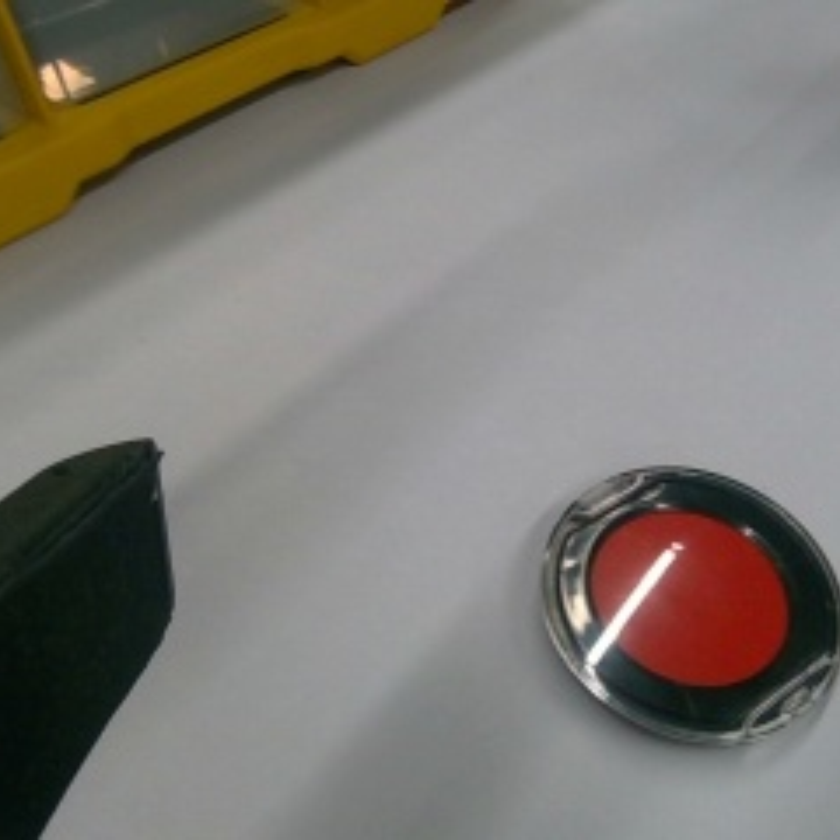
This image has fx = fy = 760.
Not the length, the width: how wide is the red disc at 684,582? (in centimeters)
4.0 centimeters.
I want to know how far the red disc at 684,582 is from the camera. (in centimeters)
15.7 centimeters.
